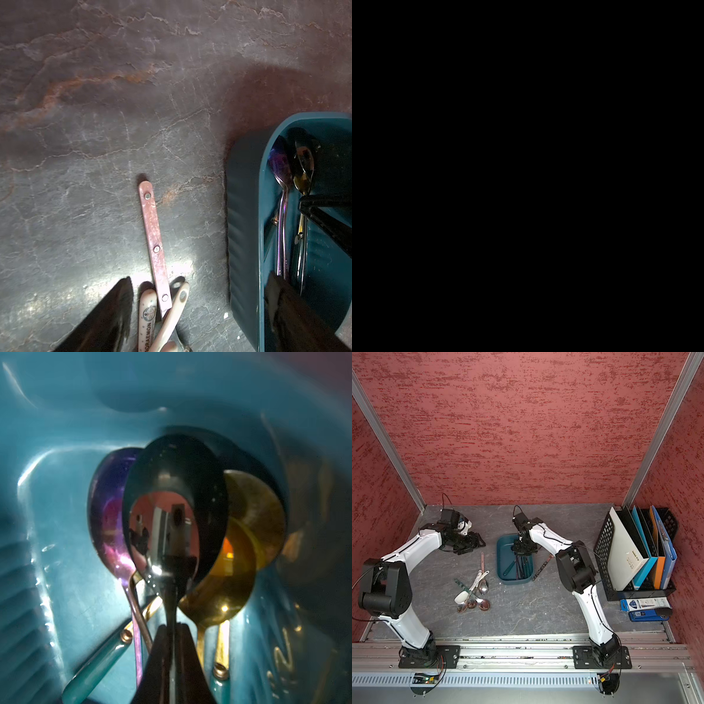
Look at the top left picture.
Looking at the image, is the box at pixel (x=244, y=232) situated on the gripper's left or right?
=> Right.
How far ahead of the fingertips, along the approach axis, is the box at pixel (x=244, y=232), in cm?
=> Approximately 7.9 centimetres.
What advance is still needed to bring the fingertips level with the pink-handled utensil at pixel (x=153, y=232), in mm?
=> Approximately 71 millimetres.
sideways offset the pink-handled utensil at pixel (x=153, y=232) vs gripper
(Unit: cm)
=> Left 4.1 centimetres.
